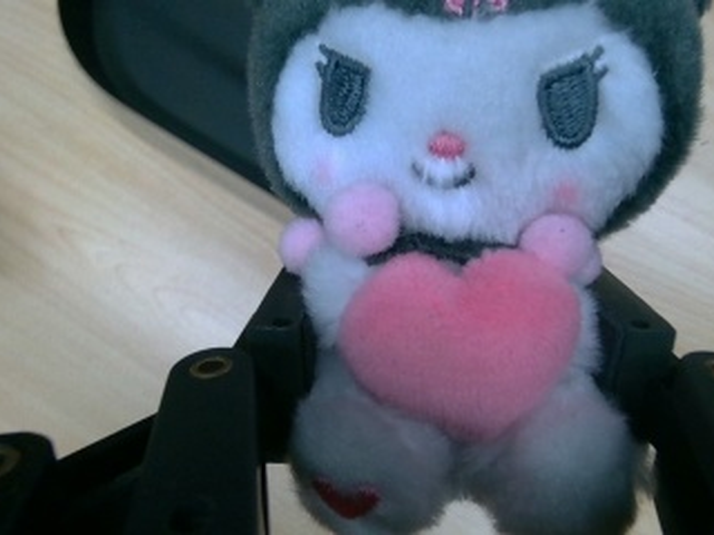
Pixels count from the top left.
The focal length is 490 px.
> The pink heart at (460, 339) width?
3.3 centimeters.
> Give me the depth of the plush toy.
7.2 centimeters.
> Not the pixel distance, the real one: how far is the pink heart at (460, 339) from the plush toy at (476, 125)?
3.2 centimeters.
